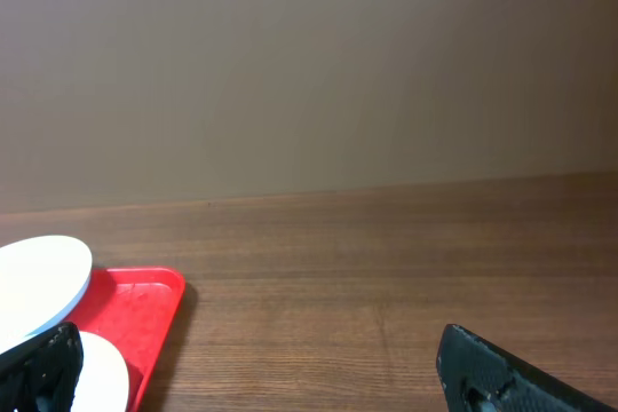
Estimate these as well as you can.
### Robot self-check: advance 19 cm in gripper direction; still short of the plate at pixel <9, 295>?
yes

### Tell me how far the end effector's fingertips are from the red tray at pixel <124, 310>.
33.7 cm from the fingertips.

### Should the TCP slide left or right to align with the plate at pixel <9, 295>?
left

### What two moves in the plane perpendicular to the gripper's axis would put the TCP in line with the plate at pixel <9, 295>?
Move 29.2 cm left and 20.2 cm down.

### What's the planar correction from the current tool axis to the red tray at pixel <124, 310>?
You'd move 14.5 cm left and 19.3 cm down.

